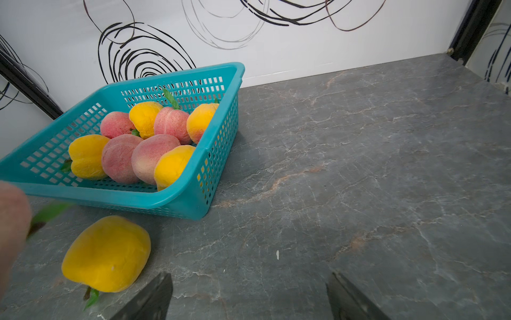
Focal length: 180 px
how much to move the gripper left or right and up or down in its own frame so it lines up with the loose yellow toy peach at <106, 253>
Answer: 149 millimetres to the left, then 71 millimetres down
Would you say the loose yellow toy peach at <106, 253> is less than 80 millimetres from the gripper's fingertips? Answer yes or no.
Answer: no
